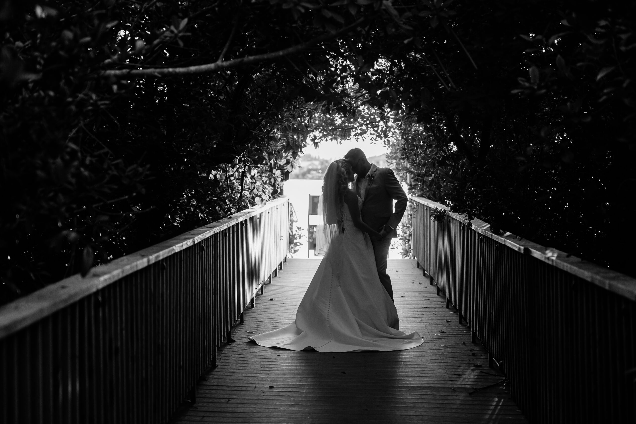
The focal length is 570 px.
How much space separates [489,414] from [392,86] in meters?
2.65

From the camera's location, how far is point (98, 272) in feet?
8.20

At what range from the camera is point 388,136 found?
11.7 m

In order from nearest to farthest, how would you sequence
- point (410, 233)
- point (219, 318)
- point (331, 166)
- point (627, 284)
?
point (627, 284), point (219, 318), point (331, 166), point (410, 233)

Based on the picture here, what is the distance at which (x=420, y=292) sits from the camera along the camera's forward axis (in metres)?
8.84

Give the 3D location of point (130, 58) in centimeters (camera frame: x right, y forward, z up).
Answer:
(-126, 386, 104)

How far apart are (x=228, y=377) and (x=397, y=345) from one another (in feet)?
5.88

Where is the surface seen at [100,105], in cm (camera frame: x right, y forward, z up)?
(-91, 239, 45)

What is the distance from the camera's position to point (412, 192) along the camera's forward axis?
12.7 m

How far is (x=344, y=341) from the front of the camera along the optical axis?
5.76 metres

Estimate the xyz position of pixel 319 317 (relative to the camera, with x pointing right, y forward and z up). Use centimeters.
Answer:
(1, 604, -112)

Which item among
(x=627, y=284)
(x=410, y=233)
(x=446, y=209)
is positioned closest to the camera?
(x=627, y=284)

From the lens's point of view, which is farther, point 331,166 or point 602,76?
point 331,166

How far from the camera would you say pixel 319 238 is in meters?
6.93

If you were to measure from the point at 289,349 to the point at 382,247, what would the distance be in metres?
1.71

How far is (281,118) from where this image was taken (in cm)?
736

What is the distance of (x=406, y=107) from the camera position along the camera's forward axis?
5.69 m

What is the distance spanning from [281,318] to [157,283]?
13.1ft

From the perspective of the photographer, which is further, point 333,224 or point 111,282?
point 333,224

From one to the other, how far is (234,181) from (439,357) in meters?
4.19

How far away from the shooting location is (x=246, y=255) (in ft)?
21.7

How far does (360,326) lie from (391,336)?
1.17 feet

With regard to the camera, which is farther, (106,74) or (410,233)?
(410,233)
